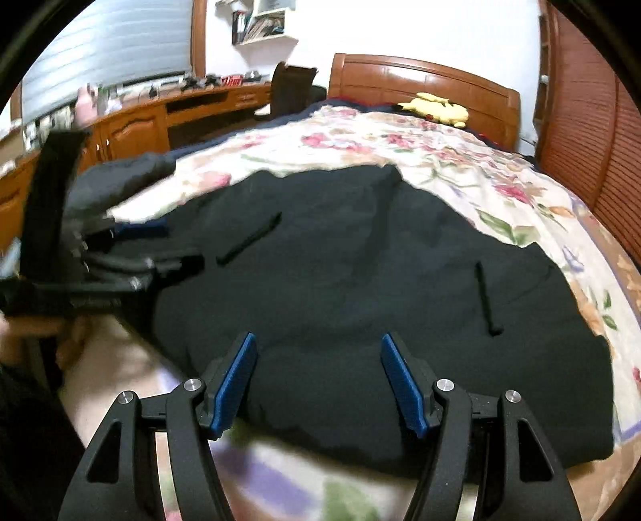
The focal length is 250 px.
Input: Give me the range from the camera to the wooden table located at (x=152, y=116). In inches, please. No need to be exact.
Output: Roughly 33 inches.
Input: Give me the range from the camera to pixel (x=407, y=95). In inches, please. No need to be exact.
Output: Roughly 50 inches.
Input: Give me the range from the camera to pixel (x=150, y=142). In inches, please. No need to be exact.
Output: Roughly 34 inches.
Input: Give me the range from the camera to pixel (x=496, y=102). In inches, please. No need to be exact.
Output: Roughly 41 inches.
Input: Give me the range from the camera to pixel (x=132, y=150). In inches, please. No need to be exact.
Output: Roughly 32 inches.
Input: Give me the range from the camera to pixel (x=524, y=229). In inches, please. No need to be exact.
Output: Roughly 12 inches.
